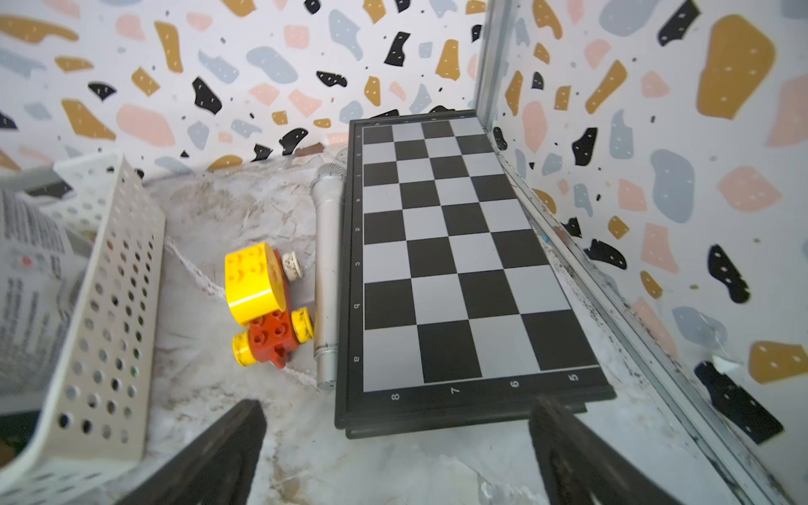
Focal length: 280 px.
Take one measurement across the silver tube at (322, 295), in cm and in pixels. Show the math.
Real span ≈ 22.4 cm
Opposite edges: (319, 388), (328, 163)
Apparent span = √((328 - 319)² + (388 - 163)²) = 225 px
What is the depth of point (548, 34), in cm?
34.1
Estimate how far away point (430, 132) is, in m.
0.376
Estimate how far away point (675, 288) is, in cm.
26.3
